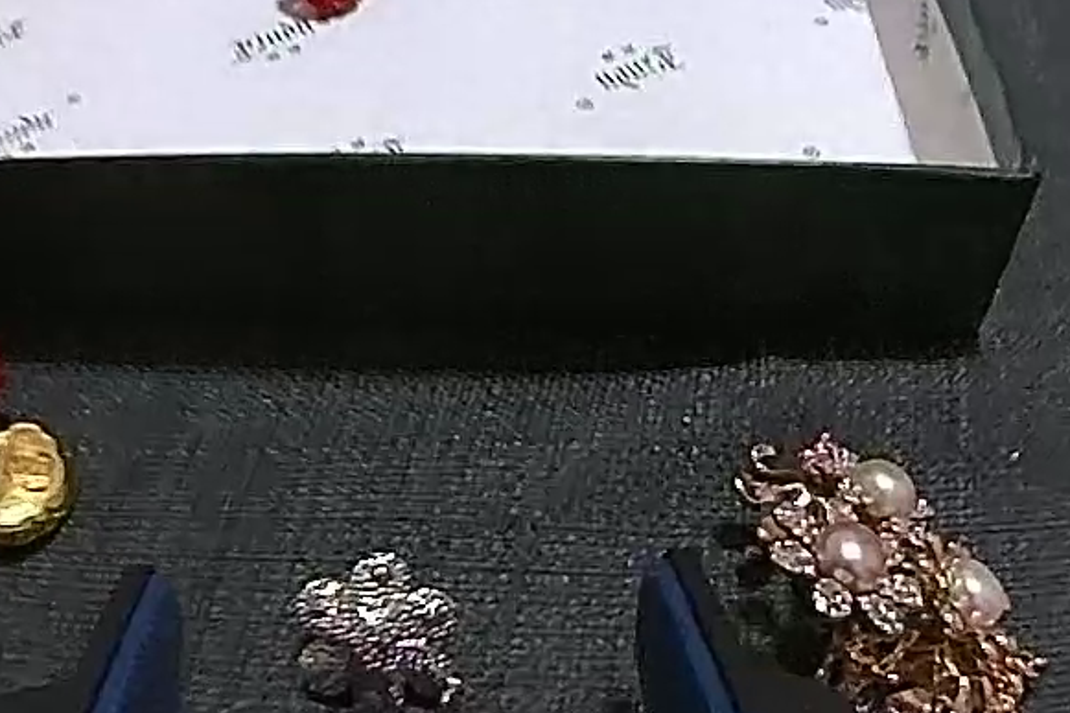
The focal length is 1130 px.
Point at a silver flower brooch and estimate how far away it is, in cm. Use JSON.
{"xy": [380, 634], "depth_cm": 13.4}
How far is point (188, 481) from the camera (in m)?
0.161
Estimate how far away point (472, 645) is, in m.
0.140
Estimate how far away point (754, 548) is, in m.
0.144
